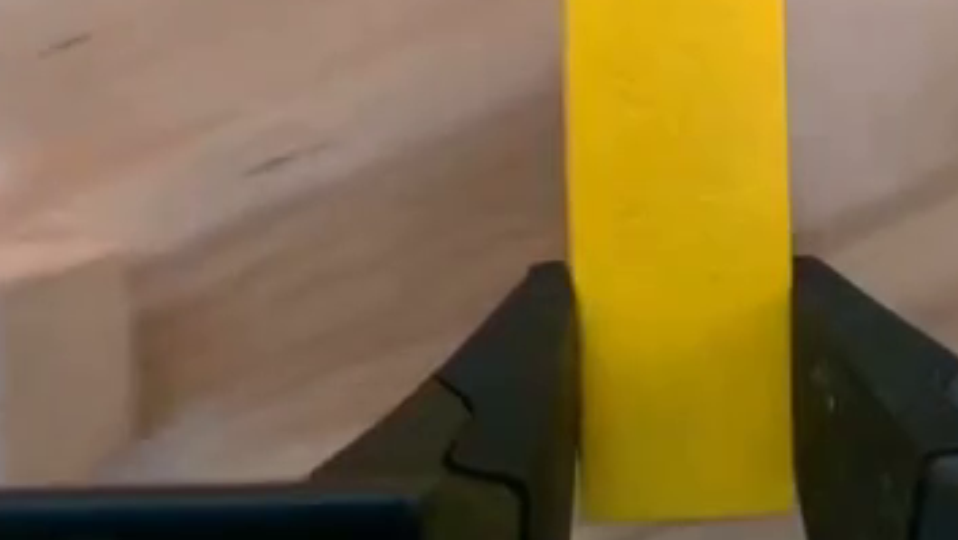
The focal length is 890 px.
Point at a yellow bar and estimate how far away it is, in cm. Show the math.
Location: (674, 74)
Edges: (567, 186), (787, 179)
Size in pixels = √((787 - 567)² + (186 - 179)²) = 220 px
True size ≈ 2.4 cm
Distance = focal length · true size / size in pixels = 890 · 2.4 / 220 = 9.7 cm
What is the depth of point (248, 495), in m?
0.036
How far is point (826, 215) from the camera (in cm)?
12.5
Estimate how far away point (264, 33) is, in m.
0.127
